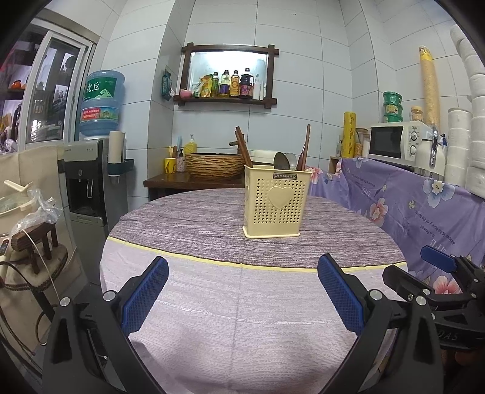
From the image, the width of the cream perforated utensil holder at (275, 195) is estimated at 136 mm.
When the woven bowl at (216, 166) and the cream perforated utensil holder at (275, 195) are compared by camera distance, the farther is the woven bowl.
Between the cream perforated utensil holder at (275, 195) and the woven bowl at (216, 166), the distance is 652 mm.
